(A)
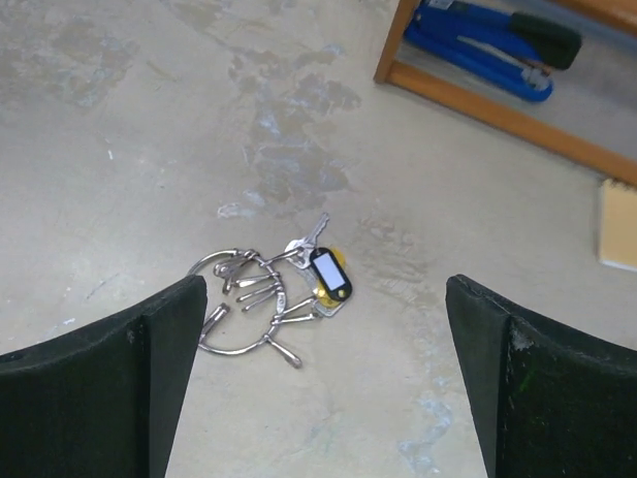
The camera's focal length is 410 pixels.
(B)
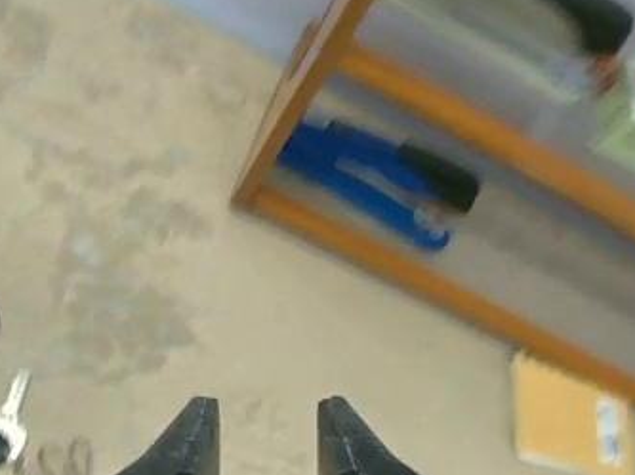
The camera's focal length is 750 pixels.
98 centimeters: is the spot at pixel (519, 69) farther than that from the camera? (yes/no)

no

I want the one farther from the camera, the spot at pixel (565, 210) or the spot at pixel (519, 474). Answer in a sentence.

I'd go with the spot at pixel (565, 210).

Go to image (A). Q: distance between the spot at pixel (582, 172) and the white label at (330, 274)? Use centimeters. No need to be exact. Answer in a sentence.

They're about 27 centimeters apart.

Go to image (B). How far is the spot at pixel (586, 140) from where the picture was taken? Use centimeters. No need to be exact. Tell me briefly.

Depth: 48 centimeters.

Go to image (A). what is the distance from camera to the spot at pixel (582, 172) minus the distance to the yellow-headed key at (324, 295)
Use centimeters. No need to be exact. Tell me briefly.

Estimated 5 centimeters.

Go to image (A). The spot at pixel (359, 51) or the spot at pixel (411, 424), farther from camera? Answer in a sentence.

That would be the spot at pixel (359, 51).

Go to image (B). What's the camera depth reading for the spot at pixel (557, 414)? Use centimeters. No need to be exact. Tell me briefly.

55 centimeters.

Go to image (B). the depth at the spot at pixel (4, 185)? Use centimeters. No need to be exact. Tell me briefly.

Looks like 47 centimeters.

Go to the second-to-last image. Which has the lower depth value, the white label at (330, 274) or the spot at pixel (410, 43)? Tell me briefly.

Closer: the white label at (330, 274)

